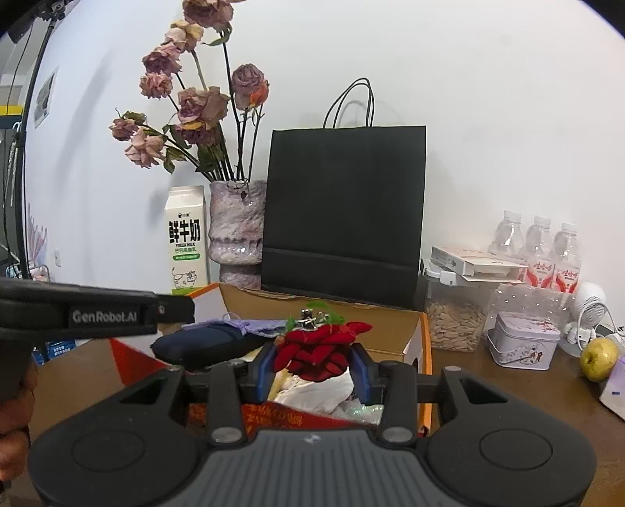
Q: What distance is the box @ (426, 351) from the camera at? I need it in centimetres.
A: About 26.9 centimetres.
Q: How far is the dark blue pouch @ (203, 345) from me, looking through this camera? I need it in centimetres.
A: About 26.6 centimetres.
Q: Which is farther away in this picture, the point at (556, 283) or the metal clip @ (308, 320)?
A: The point at (556, 283).
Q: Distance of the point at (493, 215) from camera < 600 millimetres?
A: Yes.
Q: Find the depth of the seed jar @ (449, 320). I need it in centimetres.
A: About 39.7 centimetres.
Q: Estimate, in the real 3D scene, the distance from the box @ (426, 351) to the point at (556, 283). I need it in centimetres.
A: About 32.4 centimetres.
